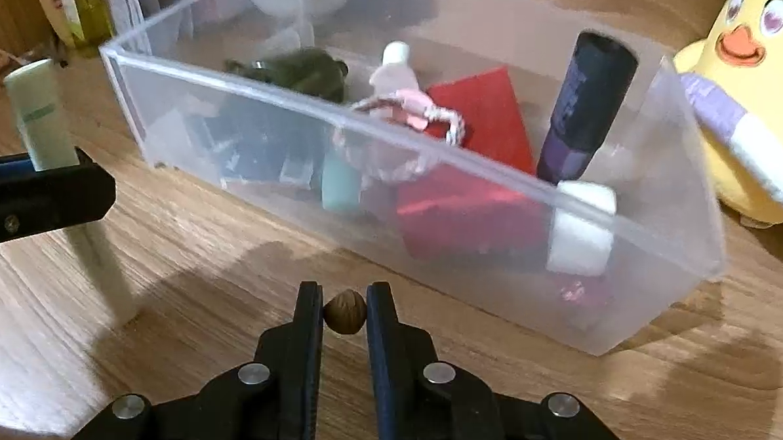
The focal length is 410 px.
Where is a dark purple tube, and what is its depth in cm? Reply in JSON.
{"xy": [586, 108], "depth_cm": 13.0}
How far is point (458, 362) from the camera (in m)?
0.140
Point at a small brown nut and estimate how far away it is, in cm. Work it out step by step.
Pixel: (343, 312)
Opposite edges: (345, 290), (345, 335)
Size in pixels = 335 - 290 = 45 px
Actual size ≈ 1.4 cm
Distance from the camera = focal length × actual size / size in pixels = 410 × 1.4 / 45 = 12.8 cm
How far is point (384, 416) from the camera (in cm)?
7.0
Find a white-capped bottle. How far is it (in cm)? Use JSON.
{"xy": [395, 69], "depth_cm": 23.8}
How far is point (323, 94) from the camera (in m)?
0.212
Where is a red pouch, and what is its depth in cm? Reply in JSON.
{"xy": [483, 120], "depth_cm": 18.6}
